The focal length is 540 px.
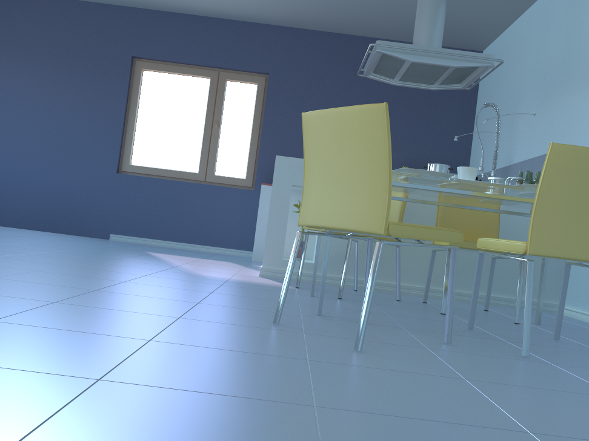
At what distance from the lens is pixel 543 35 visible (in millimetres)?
4315

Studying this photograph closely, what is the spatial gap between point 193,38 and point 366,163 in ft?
15.5

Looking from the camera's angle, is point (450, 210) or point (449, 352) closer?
point (449, 352)

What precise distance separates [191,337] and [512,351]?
1100mm

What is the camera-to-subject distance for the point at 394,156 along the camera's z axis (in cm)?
574

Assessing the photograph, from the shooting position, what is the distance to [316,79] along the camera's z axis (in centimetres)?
575

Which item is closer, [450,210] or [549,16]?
[450,210]

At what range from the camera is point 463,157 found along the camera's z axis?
226 inches

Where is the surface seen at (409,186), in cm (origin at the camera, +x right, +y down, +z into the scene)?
(45, -13, 209)

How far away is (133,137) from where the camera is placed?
18.9ft

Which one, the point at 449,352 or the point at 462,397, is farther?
the point at 449,352

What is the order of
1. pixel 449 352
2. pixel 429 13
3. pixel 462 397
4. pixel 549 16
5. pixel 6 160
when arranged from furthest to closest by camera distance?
pixel 6 160 → pixel 549 16 → pixel 429 13 → pixel 449 352 → pixel 462 397

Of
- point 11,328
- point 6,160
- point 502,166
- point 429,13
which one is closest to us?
point 11,328

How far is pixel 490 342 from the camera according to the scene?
77.0 inches

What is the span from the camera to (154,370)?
106 cm

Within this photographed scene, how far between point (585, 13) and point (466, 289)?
2.07 meters

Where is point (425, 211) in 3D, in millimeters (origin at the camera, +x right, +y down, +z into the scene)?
(858, -59, 3519)

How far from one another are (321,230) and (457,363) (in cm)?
131

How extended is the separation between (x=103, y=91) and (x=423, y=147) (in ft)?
11.3

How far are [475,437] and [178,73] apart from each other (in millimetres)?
5477

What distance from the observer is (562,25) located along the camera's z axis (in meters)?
4.01

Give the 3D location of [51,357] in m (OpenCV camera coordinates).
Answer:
(-0.48, 0.27, 1.06)

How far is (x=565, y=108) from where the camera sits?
3803 mm
